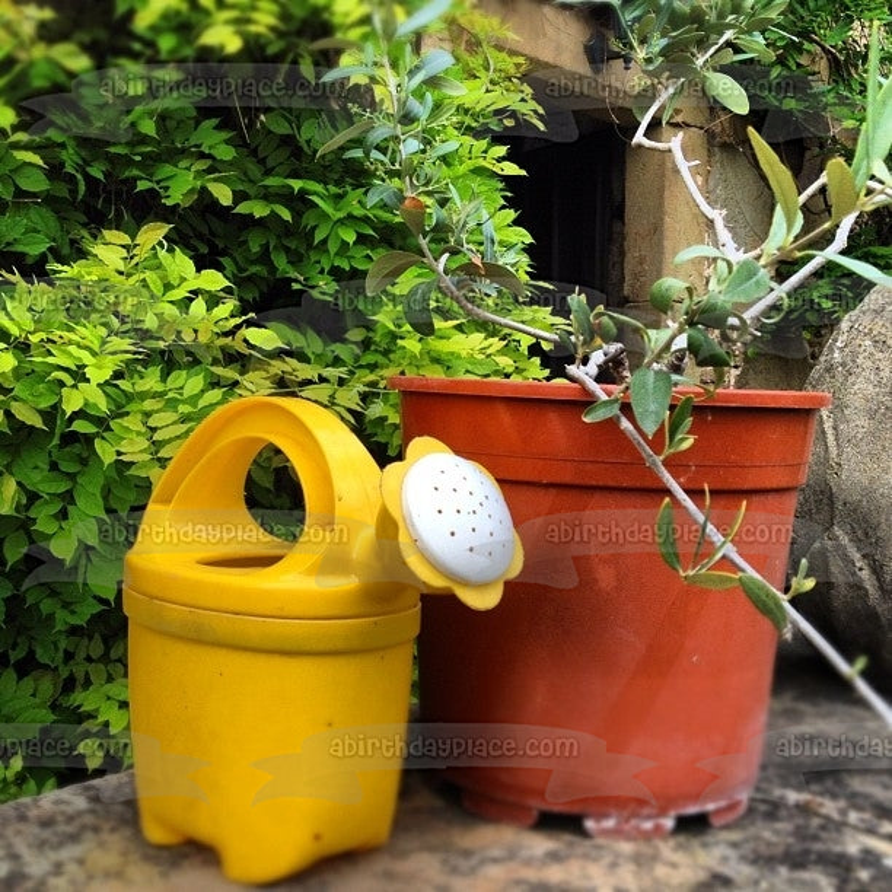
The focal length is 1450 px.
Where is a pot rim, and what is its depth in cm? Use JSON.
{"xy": [585, 397], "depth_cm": 66.2}
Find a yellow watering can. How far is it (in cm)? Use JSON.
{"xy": [290, 633], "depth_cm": 61.5}
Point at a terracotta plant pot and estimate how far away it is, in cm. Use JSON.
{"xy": [609, 609], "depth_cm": 67.3}
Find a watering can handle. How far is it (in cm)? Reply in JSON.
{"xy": [239, 446], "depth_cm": 69.6}
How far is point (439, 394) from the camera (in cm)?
70.0
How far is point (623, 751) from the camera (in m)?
0.673
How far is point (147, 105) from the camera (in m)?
0.845
